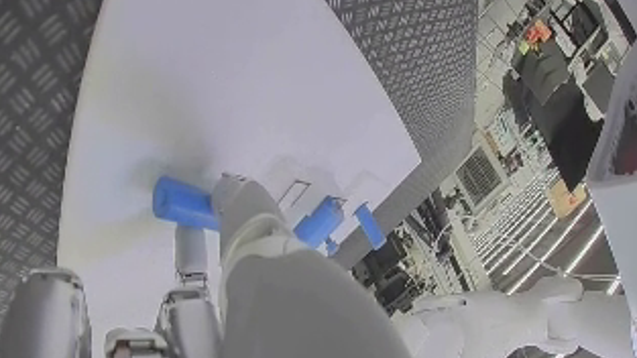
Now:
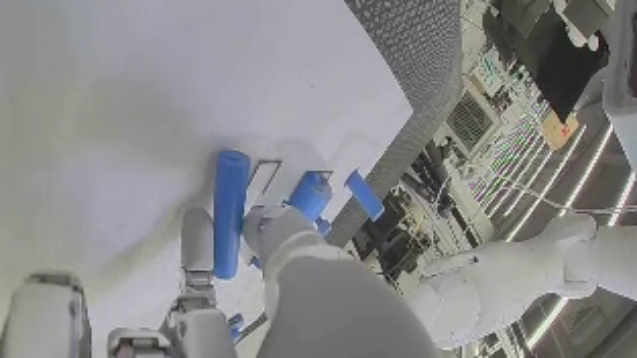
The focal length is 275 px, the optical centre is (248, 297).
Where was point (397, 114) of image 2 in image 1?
[407, 159]
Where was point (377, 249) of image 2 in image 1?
[375, 284]
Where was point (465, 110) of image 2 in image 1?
[475, 166]
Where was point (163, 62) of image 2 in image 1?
[247, 94]
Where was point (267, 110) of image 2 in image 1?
[304, 142]
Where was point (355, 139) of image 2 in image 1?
[367, 176]
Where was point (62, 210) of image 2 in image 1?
[151, 179]
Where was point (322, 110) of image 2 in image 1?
[344, 148]
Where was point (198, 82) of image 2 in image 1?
[264, 112]
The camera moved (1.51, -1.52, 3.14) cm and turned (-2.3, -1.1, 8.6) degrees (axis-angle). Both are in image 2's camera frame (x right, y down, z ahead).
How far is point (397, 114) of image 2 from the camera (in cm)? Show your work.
In image 1: (407, 159)
Lens distortion: too large to triangulate
Estimated depth ≈ 23.4 cm
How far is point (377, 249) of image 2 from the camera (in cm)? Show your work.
In image 1: (375, 284)
Lens distortion: too large to triangulate
Estimated depth ≈ 177.8 cm
